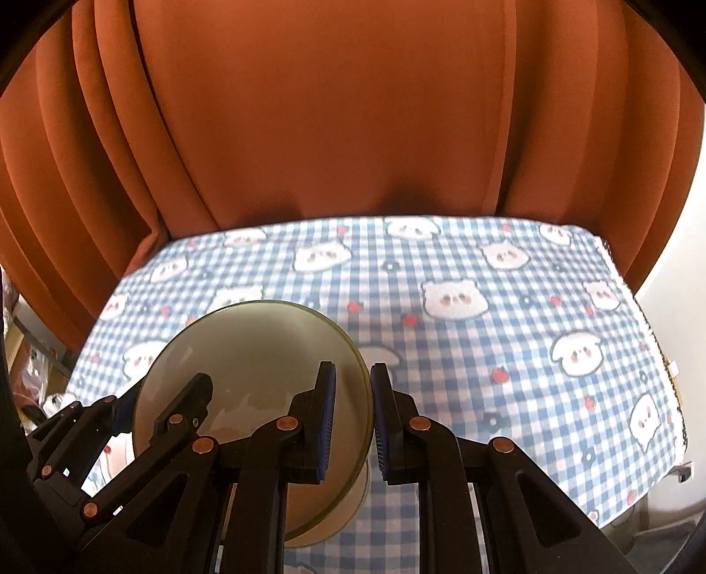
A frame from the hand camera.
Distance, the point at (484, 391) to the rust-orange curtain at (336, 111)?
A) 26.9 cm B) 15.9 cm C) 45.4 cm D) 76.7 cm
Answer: C
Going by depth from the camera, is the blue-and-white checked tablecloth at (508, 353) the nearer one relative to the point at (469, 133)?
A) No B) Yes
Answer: B
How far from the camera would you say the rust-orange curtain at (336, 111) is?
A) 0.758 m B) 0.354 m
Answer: B
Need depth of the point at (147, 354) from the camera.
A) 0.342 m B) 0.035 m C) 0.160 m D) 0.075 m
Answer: A
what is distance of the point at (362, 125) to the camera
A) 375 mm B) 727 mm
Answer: A
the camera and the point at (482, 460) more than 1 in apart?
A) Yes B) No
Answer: A
